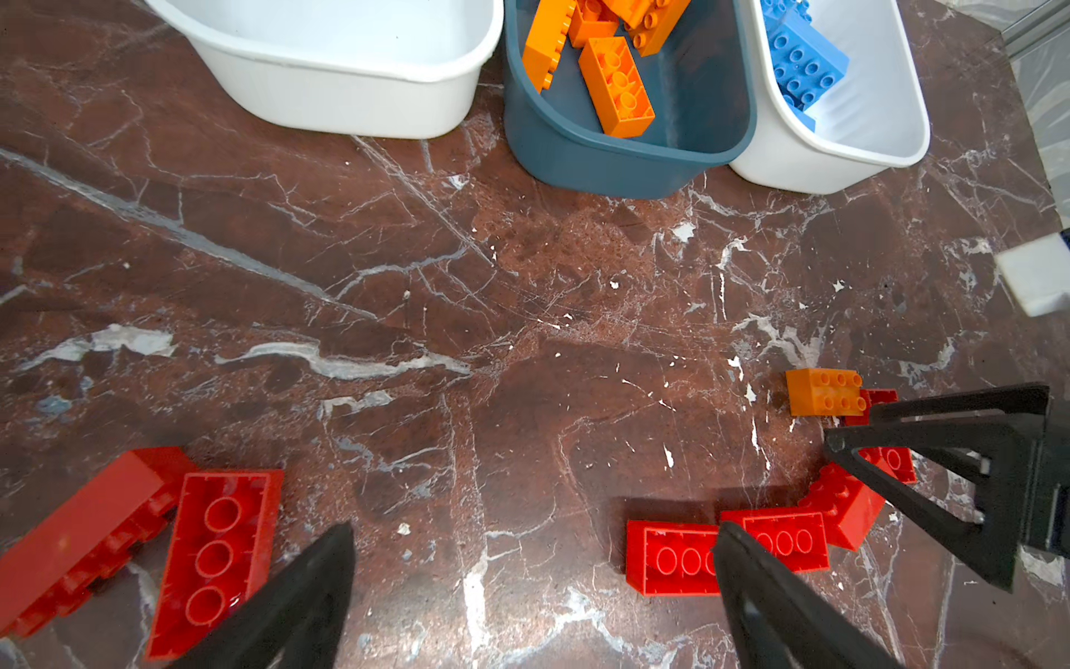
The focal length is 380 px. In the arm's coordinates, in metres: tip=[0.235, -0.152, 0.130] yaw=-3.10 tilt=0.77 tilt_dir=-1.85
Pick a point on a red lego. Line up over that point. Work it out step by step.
Red lego: at (228, 503)
Where the gripper would land: (464, 490)
Offset right in the image ≈ -0.104 m
Offset up in the image ≈ 0.001 m
Image right, in the arm's axes = (cos(yaw), sin(yaw)) = (cos(-3.10), sin(-3.10)) = (-0.999, -0.042)
Image up, in the arm's axes = (-sin(yaw), cos(yaw)) = (0.042, -0.999)
Move = offset right * image right + offset up * image up = -0.104 * (-0.999, -0.042) + 0.001 * (0.042, -0.999) = (0.104, 0.003) m
Goal = tip + move = (0.235, -0.152) + (0.104, 0.003) = (0.339, -0.149) m
Distance to move = sqrt(0.104^2 + 0.003^2) = 0.104 m
Lined up to begin with (within 0.02 m)? 0.104 >= 0.02, so no
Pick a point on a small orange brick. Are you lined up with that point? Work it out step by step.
Small orange brick: at (822, 391)
Where the gripper would land: (464, 490)
Offset right in the image ≈ 0.251 m
Offset up in the image ≈ 0.057 m
Image right, in the arm's axes = (cos(yaw), sin(yaw)) = (cos(-3.10), sin(-3.10)) = (-0.999, -0.042)
Image up, in the arm's axes = (-sin(yaw), cos(yaw)) = (0.042, -0.999)
Move = offset right * image right + offset up * image up = 0.251 * (-0.999, -0.042) + 0.057 * (0.042, -0.999) = (-0.248, -0.067) m
Goal = tip + move = (0.235, -0.152) + (-0.248, -0.067) = (-0.013, -0.219) m
Distance to move = sqrt((-0.248)^2 + (-0.067)^2) = 0.257 m
Lined up (within 0.02 m)? 0.257 >= 0.02, so no
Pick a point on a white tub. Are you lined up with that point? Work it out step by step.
White tub: at (332, 66)
Where the gripper would land: (464, 490)
Offset right in the image ≈ -0.076 m
Offset up in the image ≈ 0.177 m
Image right, in the arm's axes = (cos(yaw), sin(yaw)) = (cos(-3.10), sin(-3.10)) = (-0.999, -0.042)
Image up, in the arm's axes = (-sin(yaw), cos(yaw)) = (0.042, -0.999)
Move = offset right * image right + offset up * image up = -0.076 * (-0.999, -0.042) + 0.177 * (0.042, -0.999) = (0.083, -0.174) m
Goal = tip + move = (0.235, -0.152) + (0.083, -0.174) = (0.318, -0.326) m
Distance to move = sqrt(0.083^2 + (-0.174)^2) = 0.193 m
Lined up (within 0.02 m)? 0.193 >= 0.02, so no
